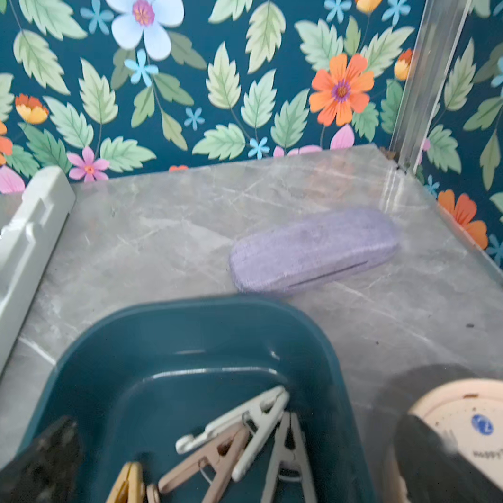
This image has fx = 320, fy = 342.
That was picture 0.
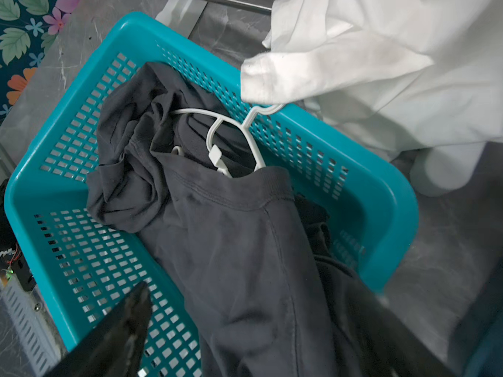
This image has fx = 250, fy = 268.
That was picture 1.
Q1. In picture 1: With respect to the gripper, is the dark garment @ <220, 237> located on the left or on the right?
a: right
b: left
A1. b: left

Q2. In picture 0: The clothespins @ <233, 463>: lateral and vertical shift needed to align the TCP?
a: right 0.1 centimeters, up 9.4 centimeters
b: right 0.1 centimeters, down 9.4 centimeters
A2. b: right 0.1 centimeters, down 9.4 centimeters

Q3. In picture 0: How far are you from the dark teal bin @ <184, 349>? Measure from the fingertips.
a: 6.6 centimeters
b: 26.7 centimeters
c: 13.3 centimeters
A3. c: 13.3 centimeters

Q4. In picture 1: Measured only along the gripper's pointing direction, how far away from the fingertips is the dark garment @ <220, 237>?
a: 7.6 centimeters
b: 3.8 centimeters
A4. a: 7.6 centimeters

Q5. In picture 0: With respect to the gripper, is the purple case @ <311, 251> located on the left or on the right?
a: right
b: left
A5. a: right

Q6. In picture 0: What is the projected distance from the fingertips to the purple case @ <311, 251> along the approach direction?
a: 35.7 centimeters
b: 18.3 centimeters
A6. b: 18.3 centimeters

